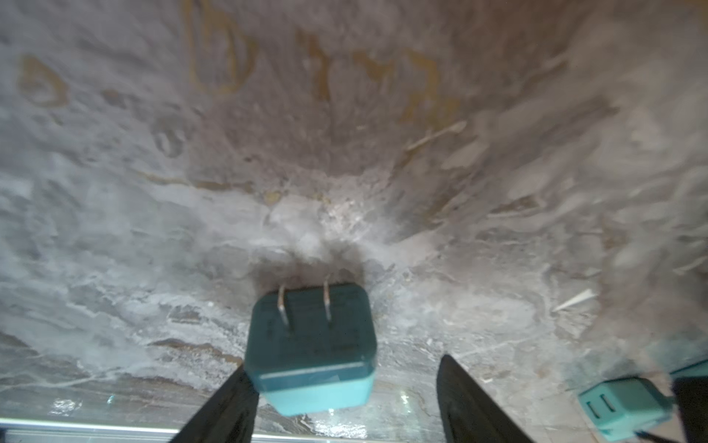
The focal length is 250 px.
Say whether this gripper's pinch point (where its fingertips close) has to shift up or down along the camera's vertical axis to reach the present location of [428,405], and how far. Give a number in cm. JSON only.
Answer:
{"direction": "down", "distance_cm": 8.9}

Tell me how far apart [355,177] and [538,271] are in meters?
0.09

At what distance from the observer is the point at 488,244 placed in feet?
0.30

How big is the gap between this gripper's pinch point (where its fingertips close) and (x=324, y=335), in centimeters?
2.5

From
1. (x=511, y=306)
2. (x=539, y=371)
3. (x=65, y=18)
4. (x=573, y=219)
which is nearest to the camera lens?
(x=65, y=18)

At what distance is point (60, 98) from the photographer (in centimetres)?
4.8

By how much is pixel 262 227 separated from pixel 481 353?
151 mm

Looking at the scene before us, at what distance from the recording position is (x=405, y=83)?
54 mm

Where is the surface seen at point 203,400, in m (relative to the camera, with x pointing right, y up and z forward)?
(-0.085, -0.096, 0.145)

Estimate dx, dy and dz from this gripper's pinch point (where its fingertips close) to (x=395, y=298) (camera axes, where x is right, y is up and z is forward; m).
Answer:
(0.020, 0.022, 0.009)

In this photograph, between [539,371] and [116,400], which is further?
[539,371]

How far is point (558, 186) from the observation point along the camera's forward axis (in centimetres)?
7.8

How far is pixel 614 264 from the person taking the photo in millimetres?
108

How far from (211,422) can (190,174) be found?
6.0cm

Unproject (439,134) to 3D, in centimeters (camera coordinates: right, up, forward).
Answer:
(2.3, 2.2, 6.2)

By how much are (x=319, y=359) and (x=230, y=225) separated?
4.6cm

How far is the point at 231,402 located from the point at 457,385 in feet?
0.23

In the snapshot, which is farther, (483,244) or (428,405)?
(428,405)

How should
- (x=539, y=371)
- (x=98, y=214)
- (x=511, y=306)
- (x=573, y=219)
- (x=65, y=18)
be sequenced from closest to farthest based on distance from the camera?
(x=65, y=18) < (x=98, y=214) < (x=573, y=219) < (x=511, y=306) < (x=539, y=371)

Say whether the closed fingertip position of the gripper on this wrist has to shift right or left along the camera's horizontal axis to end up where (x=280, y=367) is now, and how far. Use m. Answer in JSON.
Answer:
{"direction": "left", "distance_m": 0.020}

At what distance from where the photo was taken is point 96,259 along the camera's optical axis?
0.07 meters

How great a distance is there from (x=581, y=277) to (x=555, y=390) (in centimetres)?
18.5

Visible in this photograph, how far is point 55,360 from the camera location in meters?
0.10

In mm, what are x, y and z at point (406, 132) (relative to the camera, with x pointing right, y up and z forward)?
(14, 22, 61)

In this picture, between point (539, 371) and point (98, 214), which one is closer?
point (98, 214)

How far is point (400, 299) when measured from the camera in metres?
0.11

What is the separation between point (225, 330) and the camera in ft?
0.34
